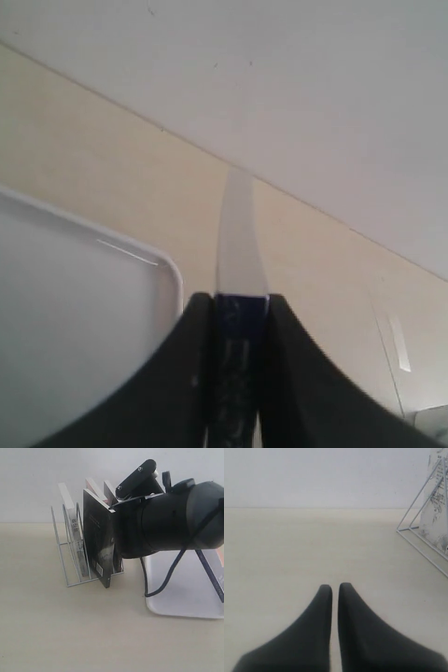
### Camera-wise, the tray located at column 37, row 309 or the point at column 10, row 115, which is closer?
the tray located at column 37, row 309

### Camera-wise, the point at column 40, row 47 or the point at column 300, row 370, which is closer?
the point at column 300, row 370

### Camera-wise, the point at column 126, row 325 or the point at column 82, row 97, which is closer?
the point at column 126, row 325

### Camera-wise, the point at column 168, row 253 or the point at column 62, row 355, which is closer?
the point at column 62, row 355

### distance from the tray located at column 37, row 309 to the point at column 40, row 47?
approx. 9.0 inches

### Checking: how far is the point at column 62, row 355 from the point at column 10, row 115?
approx. 7.5 inches

